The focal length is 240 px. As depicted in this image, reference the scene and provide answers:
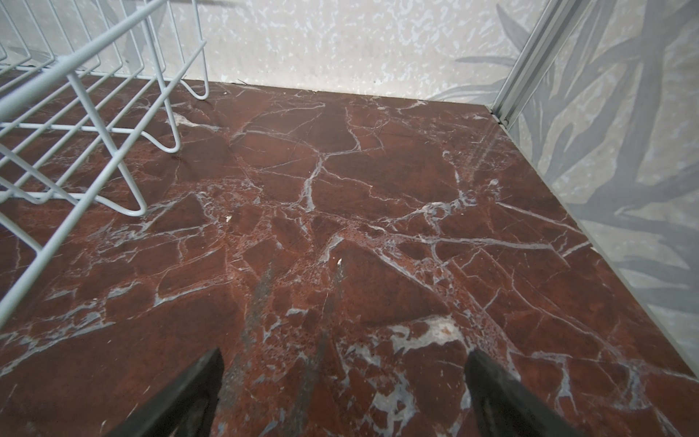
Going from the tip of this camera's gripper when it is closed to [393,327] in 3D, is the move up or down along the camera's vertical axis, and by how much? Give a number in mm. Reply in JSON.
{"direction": "down", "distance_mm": 19}

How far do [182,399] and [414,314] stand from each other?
5.77 inches

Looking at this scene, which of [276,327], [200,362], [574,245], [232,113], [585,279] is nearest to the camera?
[200,362]

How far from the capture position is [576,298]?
0.200 m

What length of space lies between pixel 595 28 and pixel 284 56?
418mm

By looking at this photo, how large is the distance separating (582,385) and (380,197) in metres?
0.192

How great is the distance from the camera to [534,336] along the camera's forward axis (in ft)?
0.584

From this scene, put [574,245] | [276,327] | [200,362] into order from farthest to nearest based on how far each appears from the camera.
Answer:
[574,245], [276,327], [200,362]

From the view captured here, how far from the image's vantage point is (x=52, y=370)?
0.138 meters

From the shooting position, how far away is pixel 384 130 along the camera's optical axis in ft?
1.070

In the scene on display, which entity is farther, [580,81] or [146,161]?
[580,81]

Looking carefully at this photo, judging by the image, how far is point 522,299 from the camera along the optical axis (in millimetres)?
195

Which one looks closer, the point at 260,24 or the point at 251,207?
the point at 251,207

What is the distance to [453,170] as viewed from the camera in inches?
11.36

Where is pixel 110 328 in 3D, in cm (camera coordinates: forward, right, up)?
(15.3, -14.5, -6.3)

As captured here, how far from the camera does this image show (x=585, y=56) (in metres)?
0.323

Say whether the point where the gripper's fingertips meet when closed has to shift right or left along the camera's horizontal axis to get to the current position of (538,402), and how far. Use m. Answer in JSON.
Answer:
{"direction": "right", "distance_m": 0.053}

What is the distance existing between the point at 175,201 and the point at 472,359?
243 millimetres

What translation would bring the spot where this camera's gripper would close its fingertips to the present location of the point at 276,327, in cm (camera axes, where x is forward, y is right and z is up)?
(6.9, -4.4, -1.6)

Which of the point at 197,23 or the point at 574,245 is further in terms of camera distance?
the point at 197,23

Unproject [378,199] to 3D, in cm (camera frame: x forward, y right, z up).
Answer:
(24.7, 3.7, 2.0)

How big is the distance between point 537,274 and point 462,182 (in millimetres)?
111

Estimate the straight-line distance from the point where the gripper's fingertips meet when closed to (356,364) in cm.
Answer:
7.0

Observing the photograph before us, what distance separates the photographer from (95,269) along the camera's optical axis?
0.175m

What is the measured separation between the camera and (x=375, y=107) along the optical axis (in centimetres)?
36.0

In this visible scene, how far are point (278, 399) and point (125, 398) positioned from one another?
0.083m

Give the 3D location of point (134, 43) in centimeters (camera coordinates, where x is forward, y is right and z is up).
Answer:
(35.5, -30.0, 23.9)
